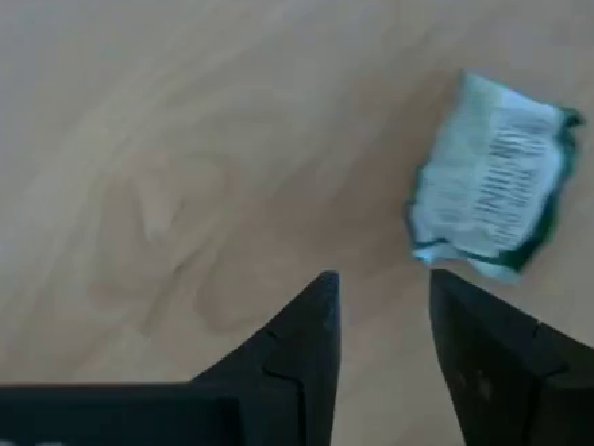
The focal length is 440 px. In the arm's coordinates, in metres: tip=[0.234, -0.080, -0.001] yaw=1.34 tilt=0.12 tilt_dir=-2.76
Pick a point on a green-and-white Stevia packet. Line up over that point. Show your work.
Green-and-white Stevia packet: pixel (494, 173)
Going straight down, the gripper lands at: (381, 268)
Gap right in the image ≈ 0.026 m
Gap up in the image ≈ 0.028 m
Image right, in the arm's axes = (cos(yaw), sin(yaw)) = (cos(1.34), sin(1.34)) = (0.229, 0.973)
Image up, in the arm's axes = (-sin(yaw), cos(yaw)) = (-0.973, 0.229)
Move = gap right × image right + gap up × image up = 0.026 × (0.229, 0.973) + 0.028 × (-0.973, 0.229) = (-0.021, 0.032) m
Target = tip + move = (0.234, -0.080) + (-0.021, 0.032) = (0.213, -0.048) m
Length of the move = √((-0.021)² + 0.032²) = 0.038 m
Lined up before moving (within 0.02 m)? 0.038 ≥ 0.02, so no
